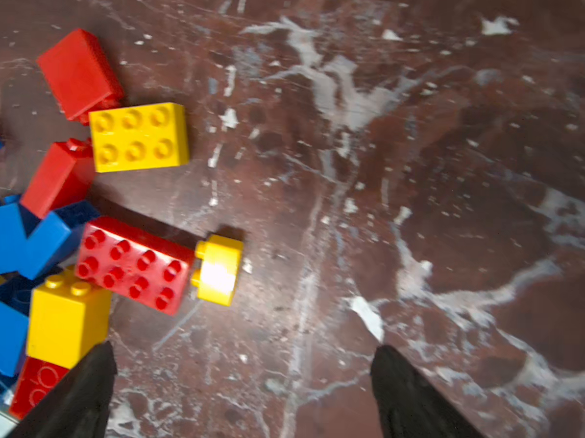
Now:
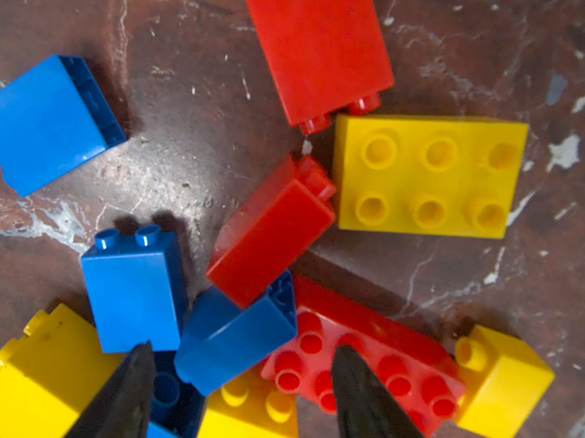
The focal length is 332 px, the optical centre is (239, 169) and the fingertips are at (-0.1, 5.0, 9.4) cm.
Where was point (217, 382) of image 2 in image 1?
[36, 269]
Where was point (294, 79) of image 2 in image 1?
[65, 96]
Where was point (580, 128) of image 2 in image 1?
[232, 104]
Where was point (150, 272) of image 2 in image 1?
[10, 216]
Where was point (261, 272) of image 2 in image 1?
[45, 196]
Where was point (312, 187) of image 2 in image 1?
[65, 146]
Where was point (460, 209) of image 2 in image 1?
[148, 151]
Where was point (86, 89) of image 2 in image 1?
out of view
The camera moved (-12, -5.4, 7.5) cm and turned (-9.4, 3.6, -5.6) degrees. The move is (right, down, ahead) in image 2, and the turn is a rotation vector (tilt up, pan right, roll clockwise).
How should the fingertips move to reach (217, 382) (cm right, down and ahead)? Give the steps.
In image 1: (36, 269)
Lens distortion: small
Without the rotation = (36, 269) rotated by (9.4, -3.6, 5.6) degrees = (7, 194)
Parallax in x = 7 - 217 = -210 px
Pixels from centre = 7 - 239 = -232 px
Depth = (focal length * move right - pixels from centre * move ahead) / parallax = (332 * (-12) - (-232) * 7.5) / (-210) = (-3984 - (-1740)) / (-210) = -2244 / (-210) = 10.7 cm
Right of the camera ~ -0.7 cm
Down from the camera ~ 6.4 cm
Offset = (right, down, depth) - fingertips = (-0.7, 6.4, 10.7) - (-0.1, 5.0, 9.4) = (-0.6, 1.4, 1.3) cm
Between the fingers? no
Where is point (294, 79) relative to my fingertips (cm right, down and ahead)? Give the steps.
In image 1: (65, 96)
Lens distortion: small
Without the rotation = (65, 96) rotated by (9.4, -3.6, 5.6) degrees = (38, 13)
Parallax in x = 38 - 294 = -256 px
Pixels from centre = 38 - 239 = -201 px
Depth = (focal length * move right - pixels from centre * move ahead) / parallax = (332 * (-12) - (-201) * 7.5) / (-256) = (-3984 - (-1507.5)) / (-256) = -2476.5 / (-256) = 9.7 cm
Right of the camera = (x - centre x) * depth / focal length = (294 - 239) * 9.7 / 332 = 1.6 cm
Down from the camera = (y - centre y) * depth / focal length = (79 - 169) * 9.7 / 332 = -2.6 cm
Offset = (right, down, depth) - fingertips = (1.6, -2.6, 9.7) - (-0.1, 5.0, 9.4) = (1.7, -7.6, 0.3) cm
Between the fingers? no
